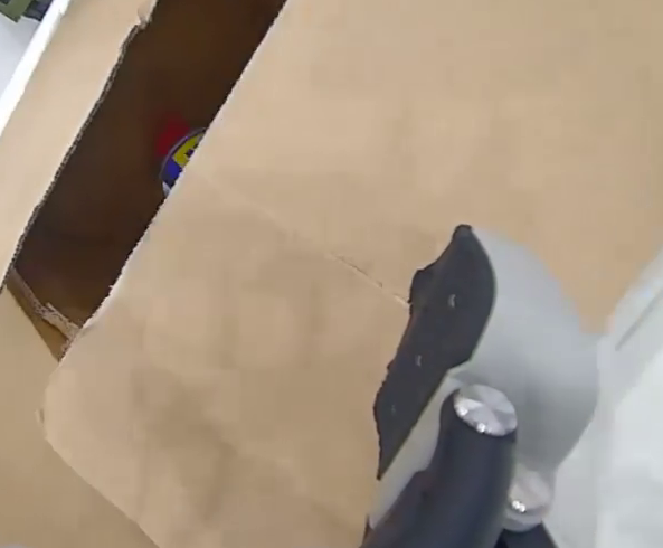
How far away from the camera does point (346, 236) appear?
0.18 metres

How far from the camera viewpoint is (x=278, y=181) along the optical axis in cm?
19.7

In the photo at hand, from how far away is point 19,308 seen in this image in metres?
0.25

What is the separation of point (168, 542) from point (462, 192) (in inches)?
6.26

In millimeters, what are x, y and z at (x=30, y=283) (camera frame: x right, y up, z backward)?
(-163, -7, -261)

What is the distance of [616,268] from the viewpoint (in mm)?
155

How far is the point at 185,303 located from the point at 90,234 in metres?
0.22

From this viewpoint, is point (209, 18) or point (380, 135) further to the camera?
point (209, 18)

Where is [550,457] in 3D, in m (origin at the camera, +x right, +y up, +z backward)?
(0.031, -0.027, -0.090)

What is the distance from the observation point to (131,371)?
210 mm

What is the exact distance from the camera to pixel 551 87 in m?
0.17

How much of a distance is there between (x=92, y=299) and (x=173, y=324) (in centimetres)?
10.9

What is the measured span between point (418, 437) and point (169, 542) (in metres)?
0.15

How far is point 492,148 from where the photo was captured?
171mm

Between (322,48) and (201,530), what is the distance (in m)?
0.18

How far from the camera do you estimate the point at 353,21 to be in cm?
19.6

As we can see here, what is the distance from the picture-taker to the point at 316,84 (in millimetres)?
197

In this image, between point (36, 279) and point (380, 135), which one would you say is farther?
point (36, 279)

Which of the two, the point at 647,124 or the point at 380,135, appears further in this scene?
the point at 380,135

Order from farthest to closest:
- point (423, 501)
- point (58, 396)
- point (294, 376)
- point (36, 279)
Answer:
1. point (36, 279)
2. point (58, 396)
3. point (294, 376)
4. point (423, 501)

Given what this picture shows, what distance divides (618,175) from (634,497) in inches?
7.67

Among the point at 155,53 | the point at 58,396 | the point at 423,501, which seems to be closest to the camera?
the point at 423,501

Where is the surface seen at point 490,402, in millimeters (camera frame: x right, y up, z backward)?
(21, -18, -83)
